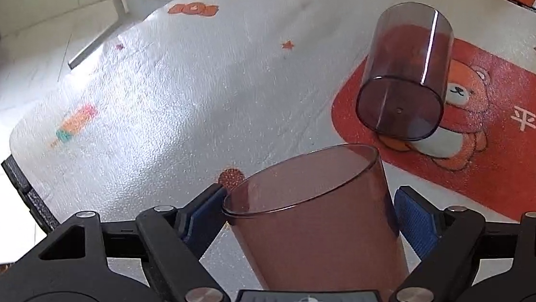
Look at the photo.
A tool is carried from the translucent pink cup seen at (315, 227) straight over to the purple cup seen at (404, 78). Does it head right or left in the picture? Answer: Right
Moving leftward in the image from the purple cup seen at (404, 78), is the gripper heading away from or toward the translucent pink cup seen at (315, 227)? Answer: Toward
